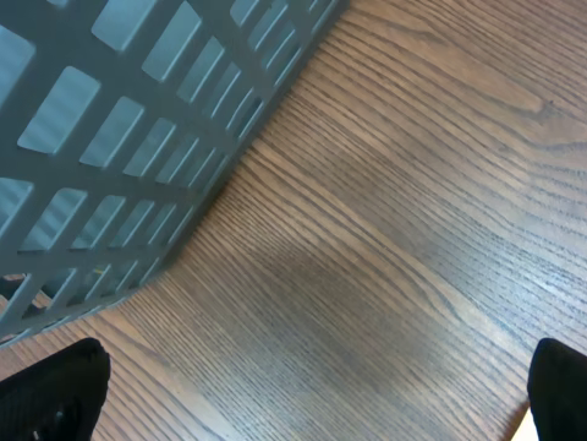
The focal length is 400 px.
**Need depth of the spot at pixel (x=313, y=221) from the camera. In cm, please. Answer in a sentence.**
The range from the camera to the spot at pixel (x=313, y=221) is 26.4 cm.

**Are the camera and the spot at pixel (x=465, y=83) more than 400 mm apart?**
no

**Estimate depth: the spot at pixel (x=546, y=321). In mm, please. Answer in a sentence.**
In this image, the depth of the spot at pixel (x=546, y=321) is roughly 223 mm.

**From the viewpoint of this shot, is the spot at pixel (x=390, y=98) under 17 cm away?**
no

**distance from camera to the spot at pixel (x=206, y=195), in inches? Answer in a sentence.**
Measured from the camera, the spot at pixel (x=206, y=195) is 9.5 in away.

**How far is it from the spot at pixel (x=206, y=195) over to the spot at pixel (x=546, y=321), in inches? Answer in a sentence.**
The segment joining the spot at pixel (x=206, y=195) and the spot at pixel (x=546, y=321) has a length of 8.4 in.

